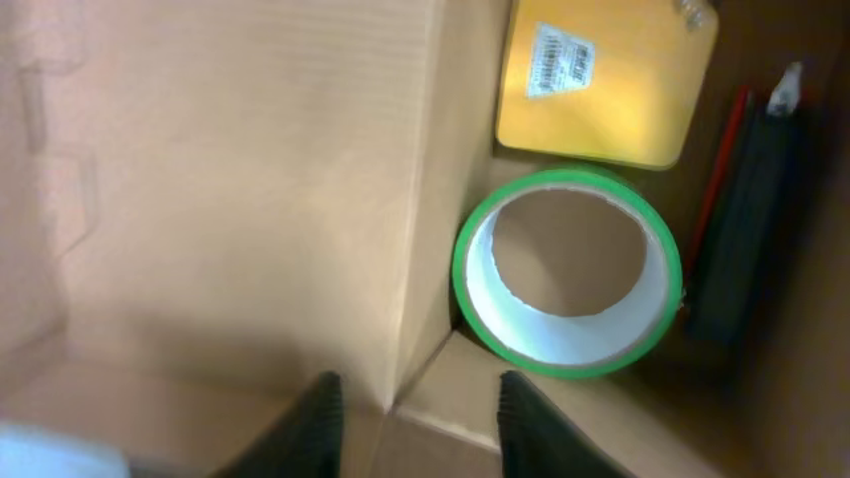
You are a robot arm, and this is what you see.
Of the yellow pack at (606,57) and the cardboard box at (249,134), which sits deeper in the scene?
[1] the yellow pack [2] the cardboard box
Answer: 1
Can I get the width of the tape roll at (571,347)?
[1] 5.3 cm [2] 9.1 cm
Answer: 2
